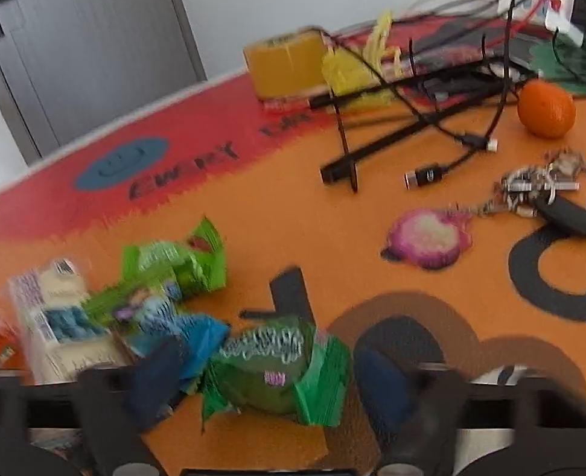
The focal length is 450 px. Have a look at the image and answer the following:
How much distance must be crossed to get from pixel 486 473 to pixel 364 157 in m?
0.249

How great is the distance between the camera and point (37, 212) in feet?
1.165

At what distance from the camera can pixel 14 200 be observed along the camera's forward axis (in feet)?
1.298

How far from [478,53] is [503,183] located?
0.713ft

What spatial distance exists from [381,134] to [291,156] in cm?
6.8

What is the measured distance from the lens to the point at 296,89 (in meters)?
0.412

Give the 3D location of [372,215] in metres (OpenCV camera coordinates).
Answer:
(0.045, -0.012, 0.250)

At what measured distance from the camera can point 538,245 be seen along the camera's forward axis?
20.2 centimetres

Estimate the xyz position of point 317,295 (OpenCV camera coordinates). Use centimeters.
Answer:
(1.2, 2.7, 21.1)

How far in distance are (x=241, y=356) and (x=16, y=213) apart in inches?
13.57

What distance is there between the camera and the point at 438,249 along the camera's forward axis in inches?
8.41

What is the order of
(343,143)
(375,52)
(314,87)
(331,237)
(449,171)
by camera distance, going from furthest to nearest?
(314,87) → (375,52) → (343,143) → (449,171) → (331,237)

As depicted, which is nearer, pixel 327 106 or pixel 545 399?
pixel 545 399

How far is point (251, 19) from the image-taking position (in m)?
1.274

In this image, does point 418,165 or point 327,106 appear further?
point 327,106

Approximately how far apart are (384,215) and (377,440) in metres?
0.135

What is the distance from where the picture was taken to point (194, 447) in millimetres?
158

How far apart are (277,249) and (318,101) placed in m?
0.169

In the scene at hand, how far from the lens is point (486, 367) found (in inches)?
6.27

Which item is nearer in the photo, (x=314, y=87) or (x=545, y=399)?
(x=545, y=399)

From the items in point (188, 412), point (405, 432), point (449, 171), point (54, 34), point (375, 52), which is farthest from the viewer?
point (54, 34)

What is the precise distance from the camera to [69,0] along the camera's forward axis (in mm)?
1458

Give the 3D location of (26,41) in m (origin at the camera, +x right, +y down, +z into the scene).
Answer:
(-1.049, -0.784, 1.438)
